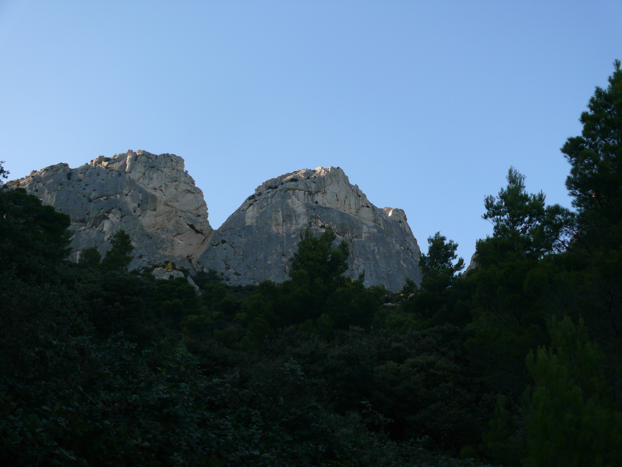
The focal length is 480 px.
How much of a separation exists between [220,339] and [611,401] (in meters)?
20.4

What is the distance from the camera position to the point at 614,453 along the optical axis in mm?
7555

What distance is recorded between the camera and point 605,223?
12.8 meters

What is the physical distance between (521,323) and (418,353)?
5.47m

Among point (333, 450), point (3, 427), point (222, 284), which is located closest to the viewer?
point (3, 427)

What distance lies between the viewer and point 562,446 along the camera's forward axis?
299 inches

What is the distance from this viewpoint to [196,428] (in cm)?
606

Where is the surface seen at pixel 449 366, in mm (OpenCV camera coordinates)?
(5021, 4793, 17312)

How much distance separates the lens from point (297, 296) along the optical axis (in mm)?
23688

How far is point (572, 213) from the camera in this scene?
1377 cm

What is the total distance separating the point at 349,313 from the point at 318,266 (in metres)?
3.72

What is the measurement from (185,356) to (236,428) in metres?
2.18

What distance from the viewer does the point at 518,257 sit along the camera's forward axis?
16.1 metres

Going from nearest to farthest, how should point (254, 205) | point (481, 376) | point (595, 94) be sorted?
1. point (595, 94)
2. point (481, 376)
3. point (254, 205)

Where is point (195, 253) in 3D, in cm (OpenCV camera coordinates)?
(-1709, 302, 7094)

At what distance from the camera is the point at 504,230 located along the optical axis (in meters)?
19.0

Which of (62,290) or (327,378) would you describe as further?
(327,378)

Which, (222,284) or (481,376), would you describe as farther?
(222,284)

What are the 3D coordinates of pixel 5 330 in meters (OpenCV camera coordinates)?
(-3.58, 1.13, 5.61)

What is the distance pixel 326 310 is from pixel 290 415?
15.7 metres

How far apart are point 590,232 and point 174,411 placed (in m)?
12.0

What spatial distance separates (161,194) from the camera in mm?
74000
